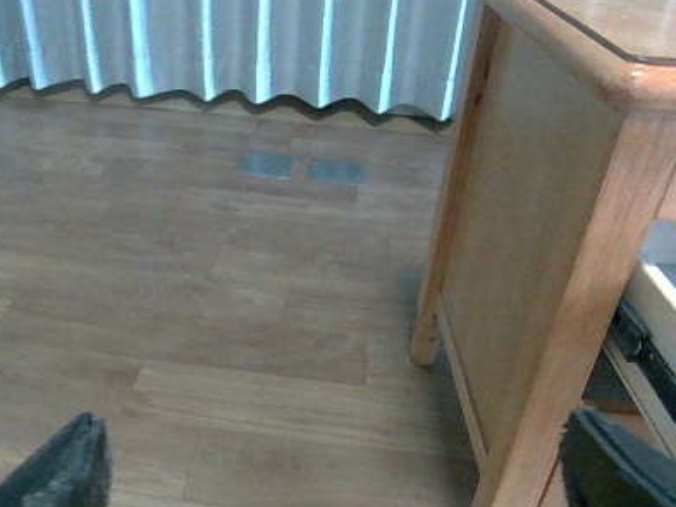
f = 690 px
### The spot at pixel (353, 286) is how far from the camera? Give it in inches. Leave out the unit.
48.0

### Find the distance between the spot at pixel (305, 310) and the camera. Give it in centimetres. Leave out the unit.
113.8

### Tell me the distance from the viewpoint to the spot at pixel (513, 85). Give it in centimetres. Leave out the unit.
66.5

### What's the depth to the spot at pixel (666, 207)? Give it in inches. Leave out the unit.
17.5

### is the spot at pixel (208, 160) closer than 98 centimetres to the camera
nope

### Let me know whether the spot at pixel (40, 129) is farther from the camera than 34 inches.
yep

